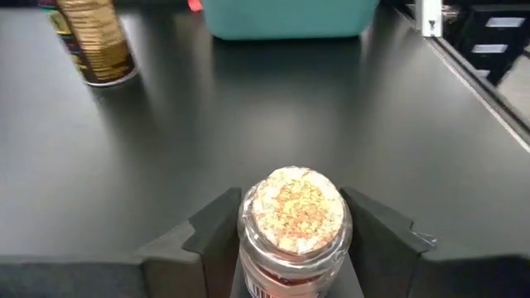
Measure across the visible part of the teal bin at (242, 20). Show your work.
Actual size ≈ 17.5 cm
Opposite edges: (205, 20), (371, 20)
Size in pixels = 371 − 205 = 166 px
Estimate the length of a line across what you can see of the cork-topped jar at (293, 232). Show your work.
Actual size ≈ 3.6 cm
Opposite edges: (238, 232), (351, 232)
Size in pixels = 351 − 238 = 113 px
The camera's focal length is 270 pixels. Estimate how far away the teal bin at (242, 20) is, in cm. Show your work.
Distance from the camera = focal length × actual size ÷ size in pixels = 270 × 17.5 ÷ 166 = 28.5 cm
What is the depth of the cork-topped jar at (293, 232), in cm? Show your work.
Distance from the camera = focal length × actual size ÷ size in pixels = 270 × 3.6 ÷ 113 = 8.6 cm
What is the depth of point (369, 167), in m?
0.171
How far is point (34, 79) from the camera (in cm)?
24.4
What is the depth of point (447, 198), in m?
0.154
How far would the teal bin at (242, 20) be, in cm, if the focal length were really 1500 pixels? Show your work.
Distance from the camera = focal length × actual size ÷ size in pixels = 1500 × 17.5 ÷ 166 = 158.1 cm
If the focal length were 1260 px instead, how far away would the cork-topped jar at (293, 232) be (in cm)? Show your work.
Distance from the camera = focal length × actual size ÷ size in pixels = 1260 × 3.6 ÷ 113 = 40.1 cm
